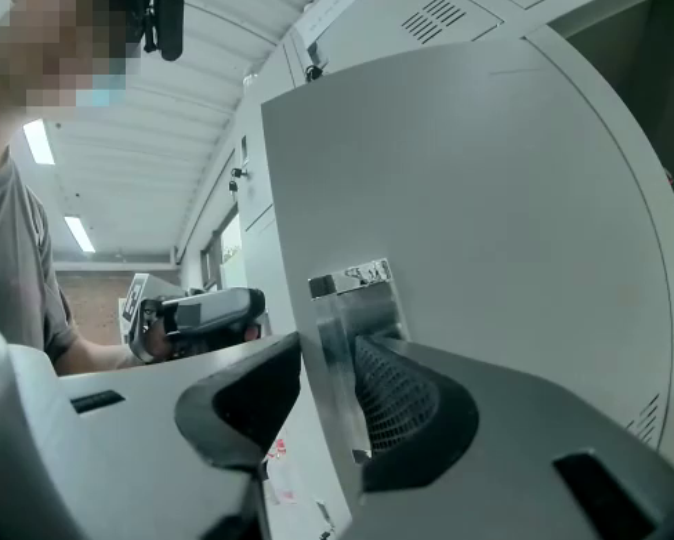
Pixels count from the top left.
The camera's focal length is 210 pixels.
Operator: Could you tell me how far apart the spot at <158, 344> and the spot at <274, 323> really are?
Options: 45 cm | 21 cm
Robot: 21 cm
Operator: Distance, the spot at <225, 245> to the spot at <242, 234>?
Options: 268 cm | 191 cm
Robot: 268 cm
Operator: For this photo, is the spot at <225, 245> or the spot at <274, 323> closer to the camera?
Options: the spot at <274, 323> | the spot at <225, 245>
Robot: the spot at <274, 323>
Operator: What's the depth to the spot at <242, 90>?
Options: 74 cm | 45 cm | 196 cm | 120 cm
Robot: 120 cm
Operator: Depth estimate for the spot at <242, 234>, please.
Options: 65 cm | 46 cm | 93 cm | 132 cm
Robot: 46 cm
